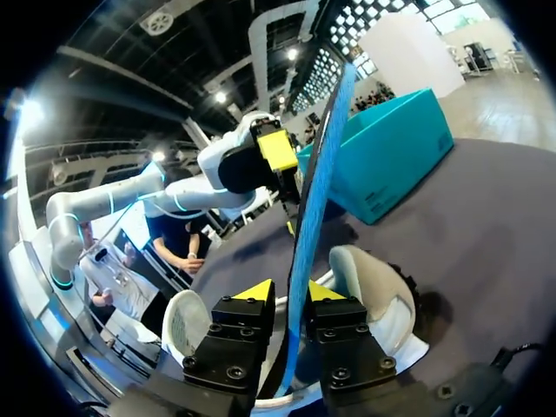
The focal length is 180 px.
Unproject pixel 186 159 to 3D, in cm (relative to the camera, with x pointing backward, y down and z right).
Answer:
(-621.2, -215.8, -413.2)

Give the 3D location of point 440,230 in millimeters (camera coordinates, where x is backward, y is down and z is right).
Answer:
(-176, 22, 192)

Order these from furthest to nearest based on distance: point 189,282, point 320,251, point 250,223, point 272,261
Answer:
point 189,282
point 250,223
point 272,261
point 320,251

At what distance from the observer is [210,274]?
630 millimetres

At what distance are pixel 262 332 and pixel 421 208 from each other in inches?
10.75

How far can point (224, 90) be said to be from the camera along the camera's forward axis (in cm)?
530.6

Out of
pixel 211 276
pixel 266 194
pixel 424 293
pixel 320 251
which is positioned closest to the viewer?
pixel 424 293

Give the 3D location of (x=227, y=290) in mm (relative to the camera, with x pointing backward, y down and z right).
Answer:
(-426, 200, -164)

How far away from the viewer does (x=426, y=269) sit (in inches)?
6.12

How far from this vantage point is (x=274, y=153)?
15.2 cm

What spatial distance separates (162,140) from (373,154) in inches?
293.42

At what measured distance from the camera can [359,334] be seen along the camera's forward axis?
63 millimetres

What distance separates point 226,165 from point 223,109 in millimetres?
7562

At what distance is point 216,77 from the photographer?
450.7cm

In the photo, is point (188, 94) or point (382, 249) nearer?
point (382, 249)

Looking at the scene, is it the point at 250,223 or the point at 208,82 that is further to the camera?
the point at 208,82

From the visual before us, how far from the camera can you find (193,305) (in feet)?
0.347

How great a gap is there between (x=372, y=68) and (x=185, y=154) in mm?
7650

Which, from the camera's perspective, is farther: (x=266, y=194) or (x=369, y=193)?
(x=266, y=194)

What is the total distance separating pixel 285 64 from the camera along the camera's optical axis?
561.2cm

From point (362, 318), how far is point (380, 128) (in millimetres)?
269

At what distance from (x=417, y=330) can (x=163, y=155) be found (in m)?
7.837

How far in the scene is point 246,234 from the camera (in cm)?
72.9
